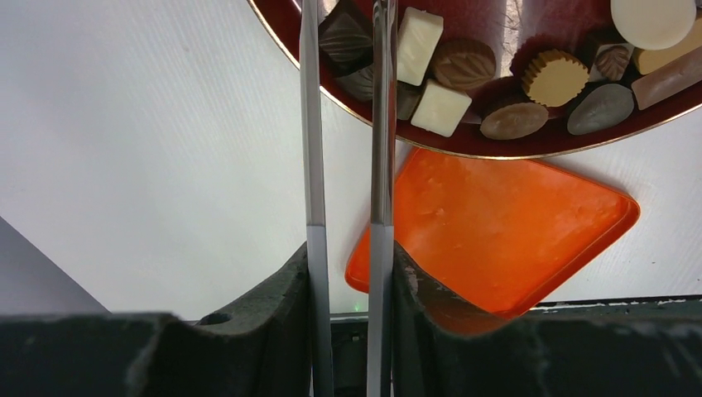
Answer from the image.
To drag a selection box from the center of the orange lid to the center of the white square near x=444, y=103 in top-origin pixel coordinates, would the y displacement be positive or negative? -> negative
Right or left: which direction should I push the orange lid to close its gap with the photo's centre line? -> left
